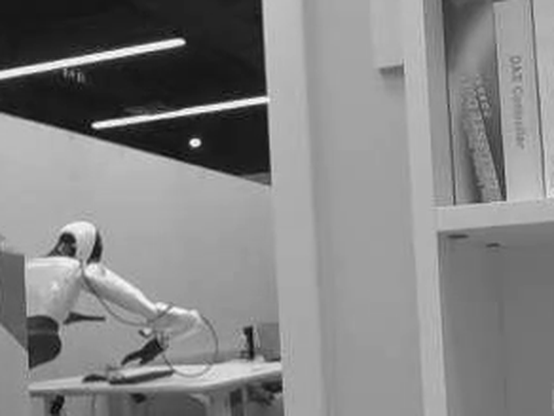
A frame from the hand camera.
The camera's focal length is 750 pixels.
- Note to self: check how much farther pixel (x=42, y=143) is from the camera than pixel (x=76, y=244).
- approximately 131 centimetres
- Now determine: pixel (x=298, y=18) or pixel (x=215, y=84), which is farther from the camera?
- pixel (x=215, y=84)
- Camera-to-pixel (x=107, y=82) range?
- approximately 710 centimetres
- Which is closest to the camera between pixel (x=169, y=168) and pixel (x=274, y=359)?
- pixel (x=274, y=359)
